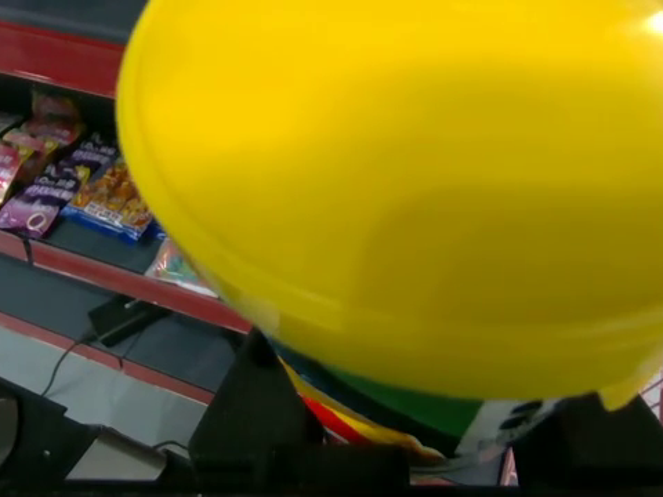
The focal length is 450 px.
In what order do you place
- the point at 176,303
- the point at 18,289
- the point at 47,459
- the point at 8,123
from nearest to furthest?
the point at 47,459 → the point at 176,303 → the point at 8,123 → the point at 18,289

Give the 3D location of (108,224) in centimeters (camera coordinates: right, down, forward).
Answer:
(-36.1, -3.9, 77.3)

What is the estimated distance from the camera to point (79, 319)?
3.782 feet

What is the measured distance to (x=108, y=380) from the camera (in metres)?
1.131

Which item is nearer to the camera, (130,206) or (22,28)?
(22,28)

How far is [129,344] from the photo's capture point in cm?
113.7

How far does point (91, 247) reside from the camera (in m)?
0.781

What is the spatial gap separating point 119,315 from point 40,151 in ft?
1.376

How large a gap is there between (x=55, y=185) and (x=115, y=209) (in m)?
0.160

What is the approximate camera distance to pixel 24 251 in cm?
82.7

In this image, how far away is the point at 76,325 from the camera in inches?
45.18

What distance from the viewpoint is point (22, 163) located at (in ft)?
2.842

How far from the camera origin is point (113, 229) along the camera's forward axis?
0.770 m

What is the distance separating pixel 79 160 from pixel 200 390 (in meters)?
0.541

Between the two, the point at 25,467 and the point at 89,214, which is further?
the point at 89,214

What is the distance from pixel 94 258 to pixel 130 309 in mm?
401

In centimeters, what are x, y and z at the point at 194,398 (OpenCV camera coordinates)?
(-31.1, 34.3, 106.7)

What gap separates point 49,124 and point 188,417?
2.255 feet

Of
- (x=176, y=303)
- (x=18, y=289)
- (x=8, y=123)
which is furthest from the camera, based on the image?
(x=18, y=289)

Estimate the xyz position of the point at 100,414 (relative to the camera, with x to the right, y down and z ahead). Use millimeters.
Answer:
(-532, 386, 1100)

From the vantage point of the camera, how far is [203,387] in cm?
105.7

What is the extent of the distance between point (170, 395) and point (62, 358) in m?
0.284

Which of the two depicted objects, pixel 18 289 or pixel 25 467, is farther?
pixel 18 289
